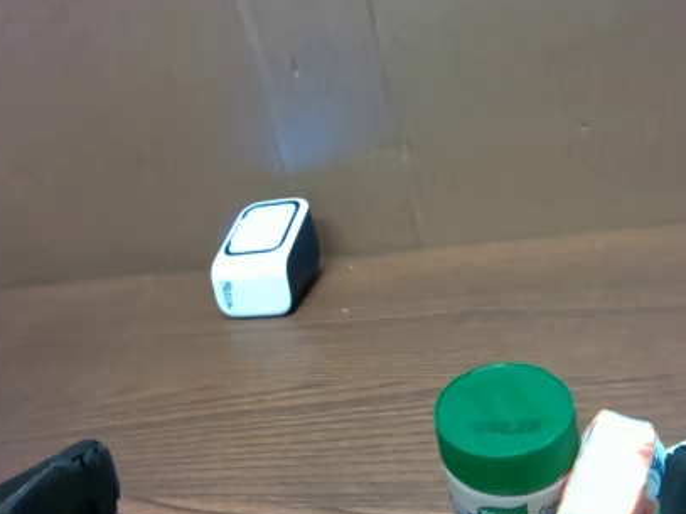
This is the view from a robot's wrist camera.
Prompt: How wide is the scanner, for grasping purposes? Use mm.
Response: Maybe 113mm.

Prompt: quick check: the scanner or the jar closer to cam?
Response: That would be the jar.

Prompt: Find the distance between the packet and the camera. Use mm.
Response: I'd say 224mm.

Prompt: If you measured straight from the jar located at [506, 465] to the packet located at [604, 501] with a ruler, what would you get? Use mm.
Response: Roughly 42mm.

